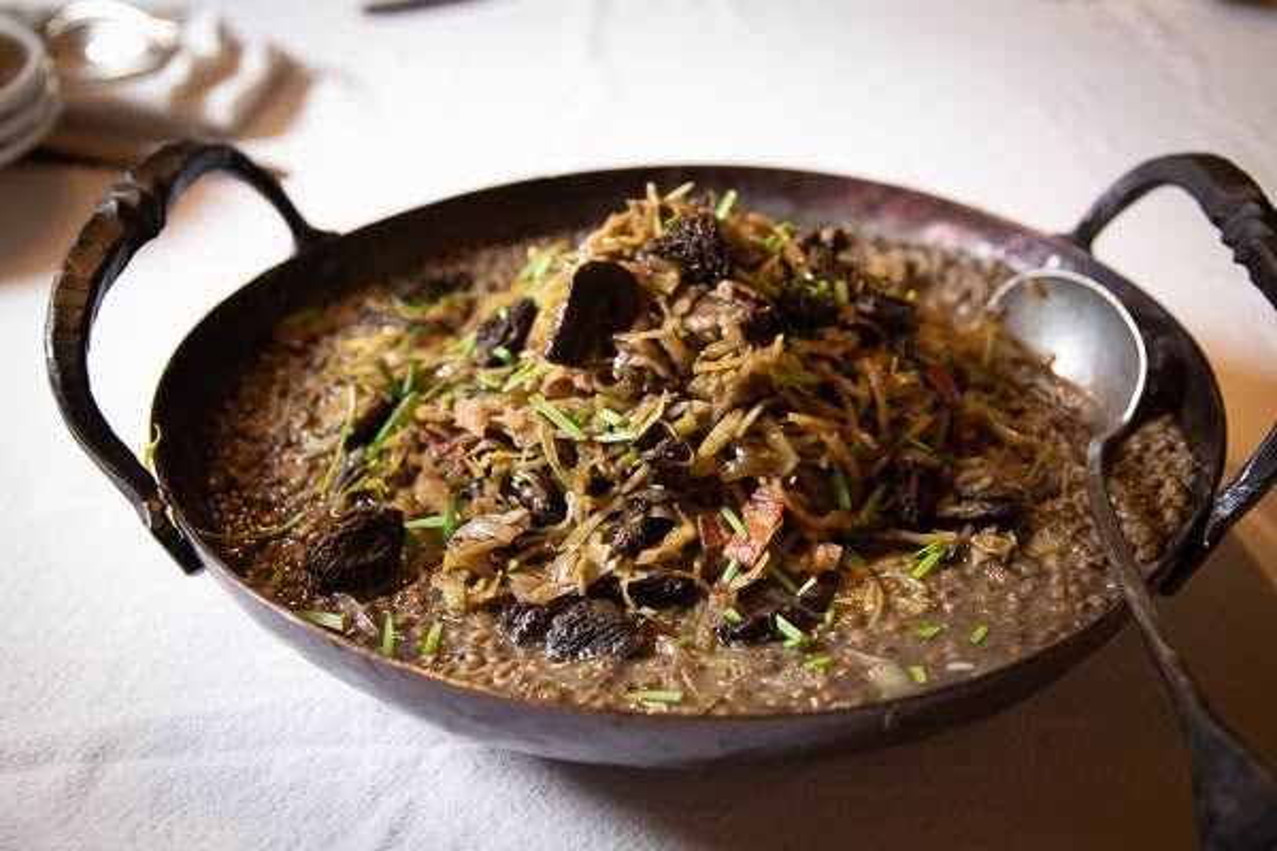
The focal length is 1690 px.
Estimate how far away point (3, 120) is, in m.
0.750
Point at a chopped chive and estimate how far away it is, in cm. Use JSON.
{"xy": [260, 532], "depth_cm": 52.7}
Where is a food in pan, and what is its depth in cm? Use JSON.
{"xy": [684, 466], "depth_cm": 51.6}
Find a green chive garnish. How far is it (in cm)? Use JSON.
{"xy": [341, 443], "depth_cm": 55.2}
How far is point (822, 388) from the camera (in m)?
0.545
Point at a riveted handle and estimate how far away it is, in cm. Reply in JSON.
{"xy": [92, 286], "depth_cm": 50.9}
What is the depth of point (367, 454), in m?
0.550
